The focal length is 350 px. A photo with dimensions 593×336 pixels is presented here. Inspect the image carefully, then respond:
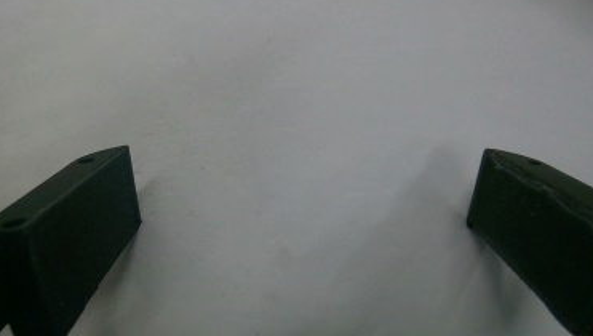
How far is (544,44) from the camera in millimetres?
132

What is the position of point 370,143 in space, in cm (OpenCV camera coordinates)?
(2.3, -0.8, 10.9)

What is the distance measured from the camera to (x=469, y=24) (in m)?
0.133

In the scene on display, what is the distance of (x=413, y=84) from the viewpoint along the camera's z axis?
4.72 inches

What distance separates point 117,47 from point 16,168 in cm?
5.1

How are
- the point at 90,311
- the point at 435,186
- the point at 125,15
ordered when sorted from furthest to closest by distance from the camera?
the point at 125,15
the point at 435,186
the point at 90,311

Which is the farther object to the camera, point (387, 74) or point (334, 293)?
point (387, 74)

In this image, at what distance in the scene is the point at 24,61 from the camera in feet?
0.375

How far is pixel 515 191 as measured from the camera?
7.2 centimetres

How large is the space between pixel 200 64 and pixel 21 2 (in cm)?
7.5

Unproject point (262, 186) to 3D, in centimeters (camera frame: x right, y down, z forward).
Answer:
(-1.0, 0.5, 10.1)

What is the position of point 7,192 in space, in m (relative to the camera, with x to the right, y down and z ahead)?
(-0.083, 0.007, 0.096)

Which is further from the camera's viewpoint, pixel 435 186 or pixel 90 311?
pixel 435 186

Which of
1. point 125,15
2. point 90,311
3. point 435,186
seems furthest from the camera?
point 125,15

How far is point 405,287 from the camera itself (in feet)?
0.300

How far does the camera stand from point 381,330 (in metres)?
0.087

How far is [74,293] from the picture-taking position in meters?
0.062

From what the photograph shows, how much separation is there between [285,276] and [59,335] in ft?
0.165

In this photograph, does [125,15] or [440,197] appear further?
[125,15]

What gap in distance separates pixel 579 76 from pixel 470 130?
1.97 inches

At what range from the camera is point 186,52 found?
12.0cm

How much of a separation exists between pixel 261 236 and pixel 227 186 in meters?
0.018

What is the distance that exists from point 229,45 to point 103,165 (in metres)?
0.068
